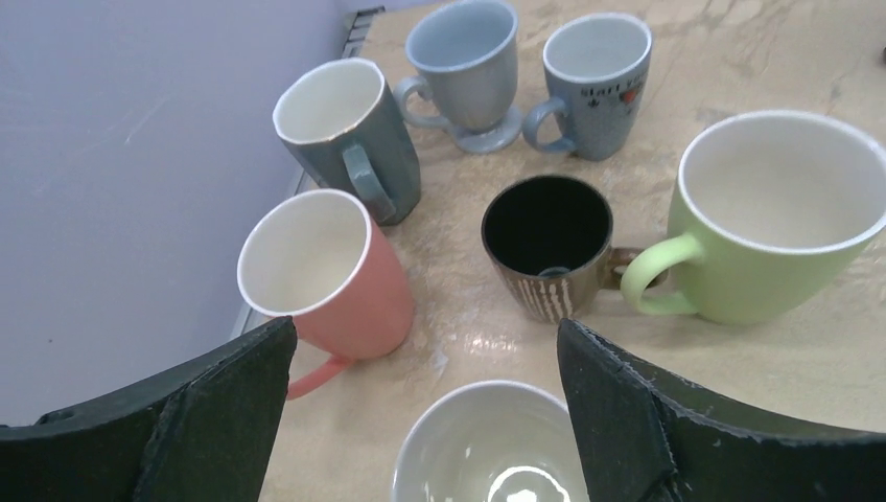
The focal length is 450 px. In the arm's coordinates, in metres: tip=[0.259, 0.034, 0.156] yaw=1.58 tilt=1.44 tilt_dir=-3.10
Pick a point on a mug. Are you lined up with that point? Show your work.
Mug: pixel (776, 217)
Spot straight below the gripper: (505, 430)
Gap right in the image ≈ 0.163 m
Gap up in the image ≈ 0.087 m
Image right, in the arm's axes = (cos(yaw), sin(yaw)) = (cos(1.58), sin(1.58)) = (-0.009, 1.000)
Image up, in the arm's axes = (-sin(yaw), cos(yaw)) = (-1.000, -0.009)
Move = gap right · image right + gap up · image up = 0.163 · (-0.009, 1.000) + 0.087 · (-1.000, -0.009) = (-0.088, 0.162) m
New position = tip + move = (0.259, 0.034) + (-0.088, 0.162) = (0.171, 0.196) m
Length of the move = √((-0.088)² + 0.162²) = 0.184 m
Lined up (within 0.02 m)? 0.184 ≥ 0.02, so no
